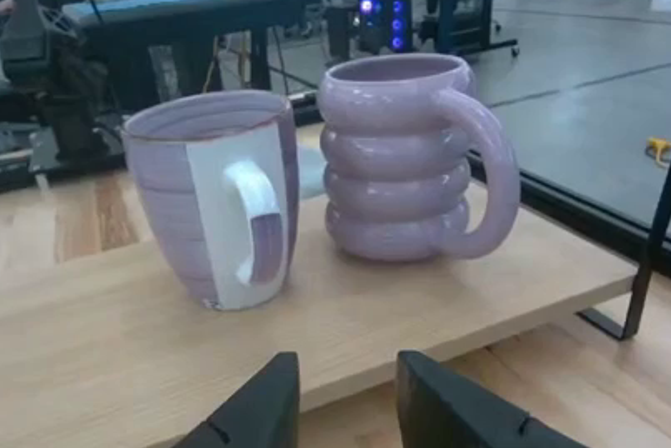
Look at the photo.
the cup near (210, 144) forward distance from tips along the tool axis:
0.15 m
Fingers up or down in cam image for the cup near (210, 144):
Up
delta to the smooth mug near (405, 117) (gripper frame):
0.04 m to the right, 0.04 m up, 0.19 m forward
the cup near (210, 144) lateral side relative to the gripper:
Left
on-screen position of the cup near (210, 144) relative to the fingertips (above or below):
Above
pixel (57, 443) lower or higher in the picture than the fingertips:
Lower
